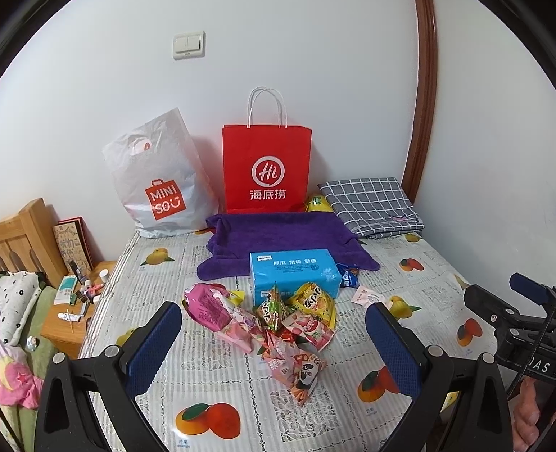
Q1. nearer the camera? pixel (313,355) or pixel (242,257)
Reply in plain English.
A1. I'd say pixel (313,355).

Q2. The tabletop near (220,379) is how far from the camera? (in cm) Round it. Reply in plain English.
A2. 24 cm from the camera.

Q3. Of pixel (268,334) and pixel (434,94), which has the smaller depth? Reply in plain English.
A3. Pretty sure it's pixel (268,334).

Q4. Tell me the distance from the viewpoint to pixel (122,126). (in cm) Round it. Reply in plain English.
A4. About 48 cm from the camera.

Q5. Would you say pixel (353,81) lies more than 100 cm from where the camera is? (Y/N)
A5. N.

